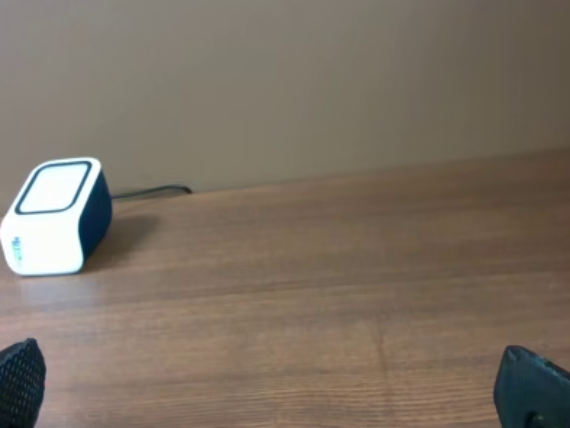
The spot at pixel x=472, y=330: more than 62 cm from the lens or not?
no

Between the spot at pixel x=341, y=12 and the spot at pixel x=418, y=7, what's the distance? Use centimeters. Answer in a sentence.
The straight-line distance between the spot at pixel x=341, y=12 and the spot at pixel x=418, y=7 is 8.9 cm.

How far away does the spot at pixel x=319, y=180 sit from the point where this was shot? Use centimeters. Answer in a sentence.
The spot at pixel x=319, y=180 is at a depth of 62.7 cm.

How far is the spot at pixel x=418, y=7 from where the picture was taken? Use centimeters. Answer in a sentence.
Along the camera's viewing axis, the spot at pixel x=418, y=7 is 54.0 cm out.

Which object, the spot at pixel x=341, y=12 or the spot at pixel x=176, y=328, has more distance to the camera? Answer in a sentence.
Of the pair the spot at pixel x=341, y=12 and the spot at pixel x=176, y=328, the one farther out is the spot at pixel x=341, y=12.

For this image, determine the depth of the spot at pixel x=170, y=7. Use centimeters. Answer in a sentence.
The distance from the camera to the spot at pixel x=170, y=7 is 53.3 cm.

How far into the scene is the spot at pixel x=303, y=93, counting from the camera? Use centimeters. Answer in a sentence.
From the viewpoint of this photo, the spot at pixel x=303, y=93 is 58.5 cm away.

